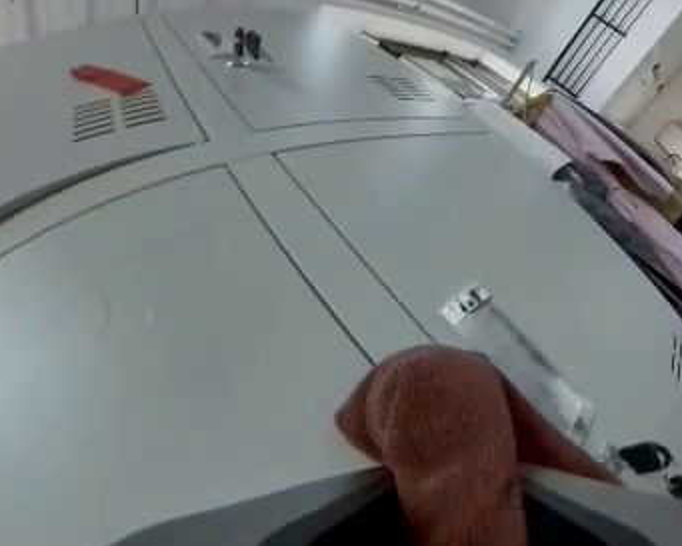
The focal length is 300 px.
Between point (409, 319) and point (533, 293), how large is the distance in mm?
96

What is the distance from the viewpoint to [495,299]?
160mm

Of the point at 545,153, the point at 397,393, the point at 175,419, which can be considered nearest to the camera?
the point at 397,393

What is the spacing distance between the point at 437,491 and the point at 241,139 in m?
0.227

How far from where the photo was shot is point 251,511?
69 mm

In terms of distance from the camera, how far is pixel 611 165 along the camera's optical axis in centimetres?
66.4

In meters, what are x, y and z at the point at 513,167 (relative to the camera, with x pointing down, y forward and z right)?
(-0.122, 0.285, 0.178)

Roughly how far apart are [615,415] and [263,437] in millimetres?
192

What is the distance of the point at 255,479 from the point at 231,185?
14.9 centimetres

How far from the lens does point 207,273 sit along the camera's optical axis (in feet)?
0.460

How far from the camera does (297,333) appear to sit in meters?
0.129

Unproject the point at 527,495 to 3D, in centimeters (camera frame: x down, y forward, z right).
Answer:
(6.2, 5.9, 4.7)

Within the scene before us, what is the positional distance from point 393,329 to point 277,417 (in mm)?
63

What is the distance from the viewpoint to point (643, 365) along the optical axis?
0.146 metres

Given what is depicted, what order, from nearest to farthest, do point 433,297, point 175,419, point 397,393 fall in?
point 397,393
point 175,419
point 433,297

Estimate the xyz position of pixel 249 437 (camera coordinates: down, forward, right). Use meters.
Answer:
(0.056, 0.101, -0.035)

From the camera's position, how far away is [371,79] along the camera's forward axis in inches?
13.43

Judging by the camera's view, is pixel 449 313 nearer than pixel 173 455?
No

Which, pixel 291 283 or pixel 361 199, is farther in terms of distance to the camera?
pixel 361 199

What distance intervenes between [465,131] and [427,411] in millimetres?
330

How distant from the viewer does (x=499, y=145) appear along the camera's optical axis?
0.314 metres

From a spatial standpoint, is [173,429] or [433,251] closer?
[173,429]

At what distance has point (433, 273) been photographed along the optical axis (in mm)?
163
